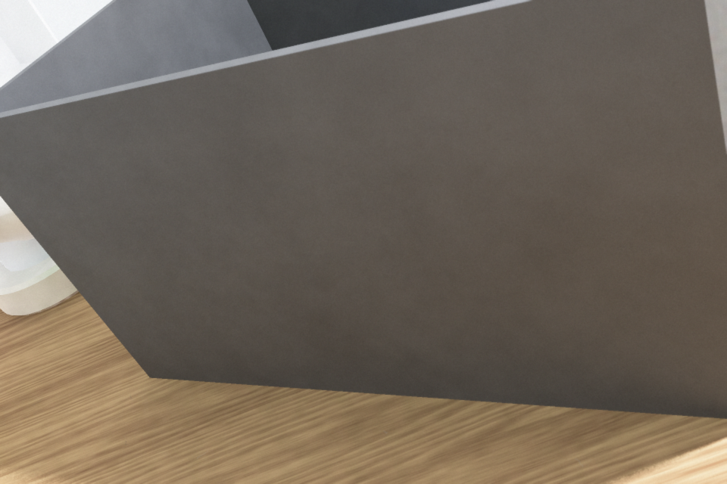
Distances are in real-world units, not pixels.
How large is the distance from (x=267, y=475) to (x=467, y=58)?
0.275 metres

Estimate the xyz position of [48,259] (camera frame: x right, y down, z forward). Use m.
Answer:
(-0.291, 0.016, 0.698)

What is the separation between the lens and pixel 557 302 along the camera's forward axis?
1.121ft

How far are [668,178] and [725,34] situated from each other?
5.6 cm

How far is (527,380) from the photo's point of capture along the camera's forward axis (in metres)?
0.389

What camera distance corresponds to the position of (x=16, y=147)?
1.378 ft

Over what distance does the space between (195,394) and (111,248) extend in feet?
0.412

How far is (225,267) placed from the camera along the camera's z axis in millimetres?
422

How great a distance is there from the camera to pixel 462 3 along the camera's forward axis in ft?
1.913

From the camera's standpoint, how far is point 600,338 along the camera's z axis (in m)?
0.347

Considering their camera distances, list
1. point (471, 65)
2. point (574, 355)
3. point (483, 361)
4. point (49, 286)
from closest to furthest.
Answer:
1. point (471, 65)
2. point (574, 355)
3. point (483, 361)
4. point (49, 286)

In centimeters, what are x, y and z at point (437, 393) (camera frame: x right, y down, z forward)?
(4.2, 8.6, 42.8)

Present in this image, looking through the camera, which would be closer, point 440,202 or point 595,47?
point 595,47

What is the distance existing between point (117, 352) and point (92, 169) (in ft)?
0.767

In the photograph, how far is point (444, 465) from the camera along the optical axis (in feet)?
1.292

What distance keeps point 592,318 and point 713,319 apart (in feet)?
0.164

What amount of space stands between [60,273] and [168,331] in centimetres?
24.0

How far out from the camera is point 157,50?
56.6 cm

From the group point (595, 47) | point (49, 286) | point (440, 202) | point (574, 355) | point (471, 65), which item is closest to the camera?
point (595, 47)

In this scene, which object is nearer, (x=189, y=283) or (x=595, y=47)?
(x=595, y=47)

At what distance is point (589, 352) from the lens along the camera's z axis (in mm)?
356

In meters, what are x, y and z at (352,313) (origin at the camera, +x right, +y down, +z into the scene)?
(-0.006, 0.038, 0.407)
